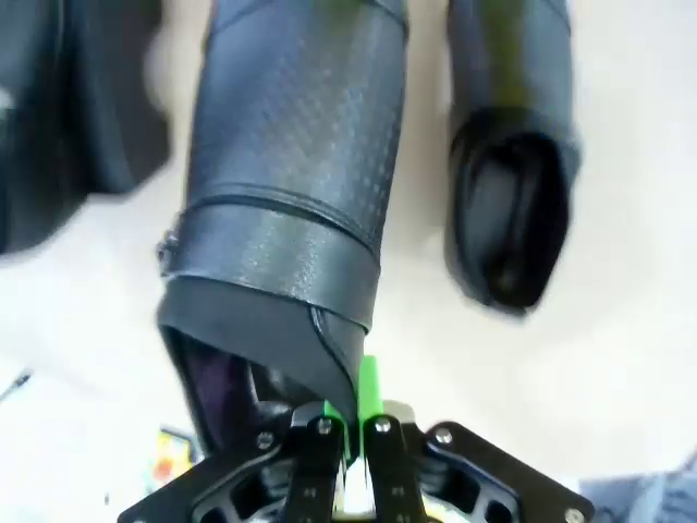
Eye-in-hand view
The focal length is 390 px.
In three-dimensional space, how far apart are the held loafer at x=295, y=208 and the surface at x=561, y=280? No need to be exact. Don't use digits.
Twenty-seven centimetres.
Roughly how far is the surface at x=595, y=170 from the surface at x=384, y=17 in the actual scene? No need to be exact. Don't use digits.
Twenty-two centimetres.
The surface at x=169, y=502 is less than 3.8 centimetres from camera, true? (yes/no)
No.
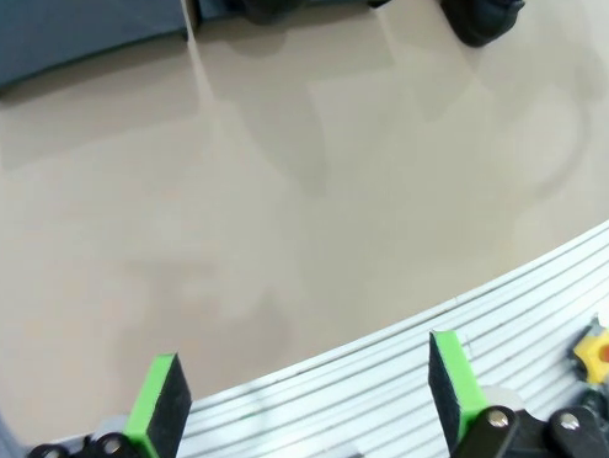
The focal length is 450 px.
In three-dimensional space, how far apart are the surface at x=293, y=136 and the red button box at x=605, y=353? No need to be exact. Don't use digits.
Sixty-four centimetres.
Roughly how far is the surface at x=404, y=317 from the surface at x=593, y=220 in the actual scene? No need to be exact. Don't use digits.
Thirty-four centimetres.
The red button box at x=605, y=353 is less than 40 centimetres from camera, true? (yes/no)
No.
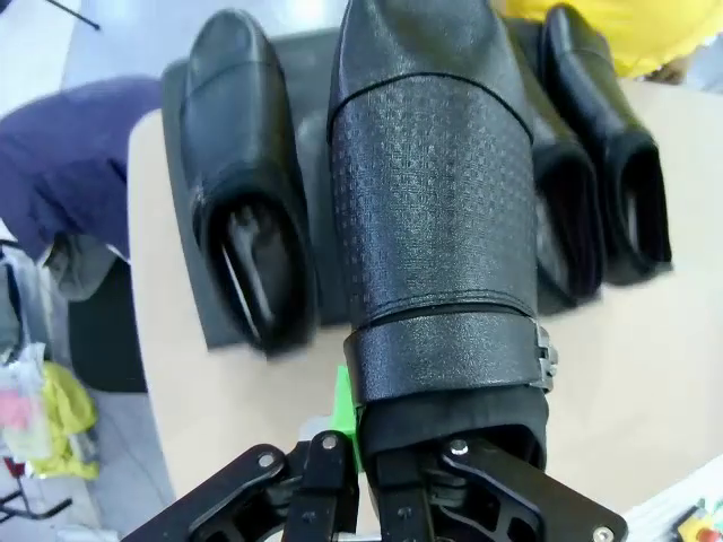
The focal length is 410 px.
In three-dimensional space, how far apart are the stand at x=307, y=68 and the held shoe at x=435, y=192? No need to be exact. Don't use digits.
Twenty-five centimetres.
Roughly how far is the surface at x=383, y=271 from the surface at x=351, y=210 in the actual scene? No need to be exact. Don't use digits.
Two centimetres.
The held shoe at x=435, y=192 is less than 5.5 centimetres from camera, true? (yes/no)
No.
